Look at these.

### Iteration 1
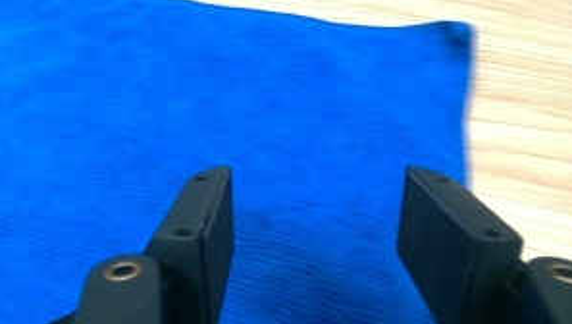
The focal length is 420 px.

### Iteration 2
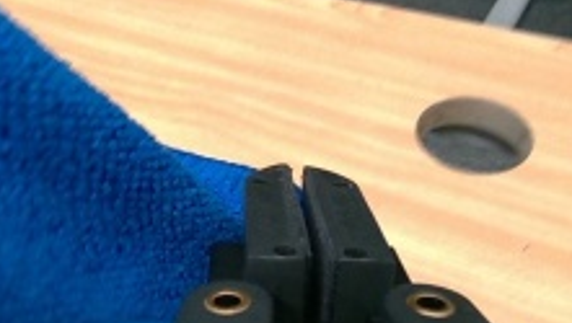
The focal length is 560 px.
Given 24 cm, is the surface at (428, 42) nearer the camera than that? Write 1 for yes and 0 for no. 0
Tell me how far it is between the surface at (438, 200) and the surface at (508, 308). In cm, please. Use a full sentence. Measured in 3D, the distance from the surface at (438, 200) to the surface at (508, 308) is 5.2 cm.
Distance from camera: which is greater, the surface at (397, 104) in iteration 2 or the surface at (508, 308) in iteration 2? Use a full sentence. Checking the surface at (397, 104) in iteration 2 against the surface at (508, 308) in iteration 2, the farther from the camera turns out to be the surface at (397, 104) in iteration 2.
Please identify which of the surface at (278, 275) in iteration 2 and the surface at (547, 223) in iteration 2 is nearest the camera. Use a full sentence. Weighing the surface at (278, 275) in iteration 2 against the surface at (547, 223) in iteration 2 for camera distance, the nearer is the surface at (278, 275) in iteration 2.
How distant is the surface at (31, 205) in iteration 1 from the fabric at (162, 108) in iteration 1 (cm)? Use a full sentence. The segment joining the fabric at (162, 108) in iteration 1 and the surface at (31, 205) in iteration 1 has a length of 6.6 cm.
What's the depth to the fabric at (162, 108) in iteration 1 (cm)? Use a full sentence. Relative to the camera, the fabric at (162, 108) in iteration 1 sits at a depth of 18.8 cm.
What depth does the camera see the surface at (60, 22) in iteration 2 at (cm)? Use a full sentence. Looking through the camera, the surface at (60, 22) in iteration 2 is about 34.3 cm away.
